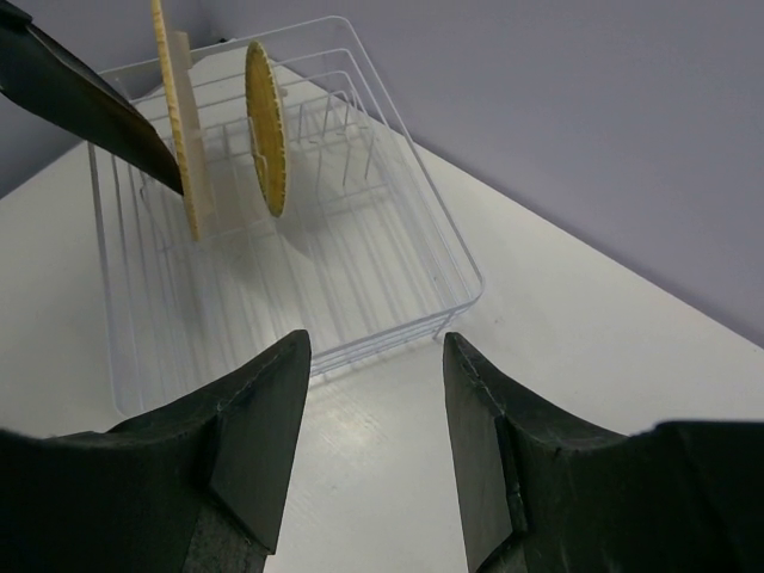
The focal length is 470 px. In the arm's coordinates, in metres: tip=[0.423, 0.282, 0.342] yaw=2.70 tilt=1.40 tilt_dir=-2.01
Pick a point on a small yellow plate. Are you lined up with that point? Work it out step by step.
Small yellow plate: pixel (265, 125)
Spot straight below the gripper: (394, 479)
Offset right in the image ≈ -0.131 m
Offset up in the image ≈ 0.324 m
Image right, in the arm's axes = (cos(yaw), sin(yaw)) = (cos(2.70), sin(2.70)) = (-0.904, 0.427)
Image up, in the arm's axes = (-sin(yaw), cos(yaw)) = (-0.427, -0.904)
Move = offset right × image right + offset up × image up = -0.131 × (-0.904, 0.427) + 0.324 × (-0.427, -0.904) = (-0.020, -0.349) m
Goal = tip + move = (0.423, 0.282) + (-0.020, -0.349) = (0.403, -0.067) m
Length of the move = √((-0.020)² + (-0.349)²) = 0.350 m
Lined up (within 0.02 m)? 0.350 ≥ 0.02, so no
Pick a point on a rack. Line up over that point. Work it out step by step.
Rack: pixel (359, 275)
Spot straight below the gripper: (394, 479)
Offset right in the image ≈ -0.038 m
Offset up in the image ≈ 0.211 m
Image right, in the arm's axes = (cos(yaw), sin(yaw)) = (cos(2.70), sin(2.70)) = (-0.904, 0.427)
Image up, in the arm's axes = (-sin(yaw), cos(yaw)) = (-0.427, -0.904)
Move = offset right × image right + offset up × image up = -0.038 × (-0.904, 0.427) + 0.211 × (-0.427, -0.904) = (-0.056, -0.207) m
Goal = tip + move = (0.423, 0.282) + (-0.056, -0.207) = (0.367, 0.075) m
Length of the move = √((-0.056)² + (-0.207)²) = 0.214 m
Lined up already (within 0.02 m)? 0.214 ≥ 0.02, so no
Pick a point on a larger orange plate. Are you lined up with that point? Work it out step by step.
Larger orange plate: pixel (179, 114)
Spot straight below the gripper: (394, 479)
Offset right in the image ≈ -0.164 m
Offset up in the image ≈ 0.238 m
Image right, in the arm's axes = (cos(yaw), sin(yaw)) = (cos(2.70), sin(2.70)) = (-0.904, 0.427)
Image up, in the arm's axes = (-sin(yaw), cos(yaw)) = (-0.427, -0.904)
Move = offset right × image right + offset up × image up = -0.164 × (-0.904, 0.427) + 0.238 × (-0.427, -0.904) = (0.047, -0.285) m
Goal = tip + move = (0.423, 0.282) + (0.047, -0.285) = (0.470, -0.003) m
Length of the move = √(0.047² + (-0.285)²) = 0.289 m
Lined up (within 0.02 m)? 0.289 ≥ 0.02, so no
